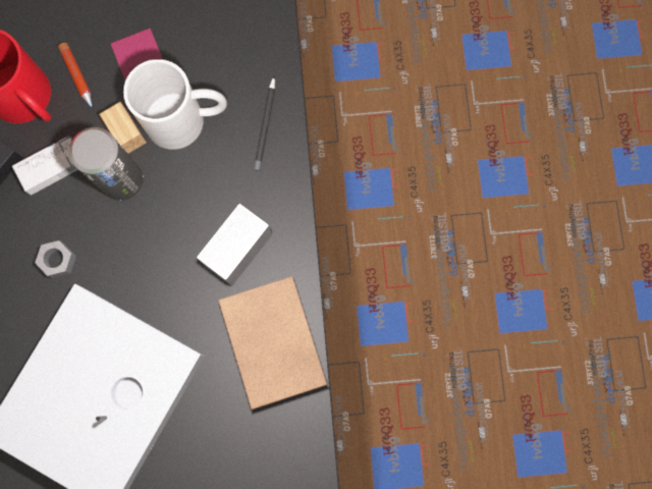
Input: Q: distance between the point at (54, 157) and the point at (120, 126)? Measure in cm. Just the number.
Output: 9.2
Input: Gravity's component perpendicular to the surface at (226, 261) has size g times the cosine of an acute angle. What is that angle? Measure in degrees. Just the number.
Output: 0
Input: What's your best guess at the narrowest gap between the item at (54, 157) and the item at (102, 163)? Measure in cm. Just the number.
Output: 2.3
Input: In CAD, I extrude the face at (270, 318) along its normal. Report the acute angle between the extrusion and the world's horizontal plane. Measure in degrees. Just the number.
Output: 90
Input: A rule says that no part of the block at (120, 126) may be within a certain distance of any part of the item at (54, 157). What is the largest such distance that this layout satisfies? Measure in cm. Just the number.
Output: 4.6
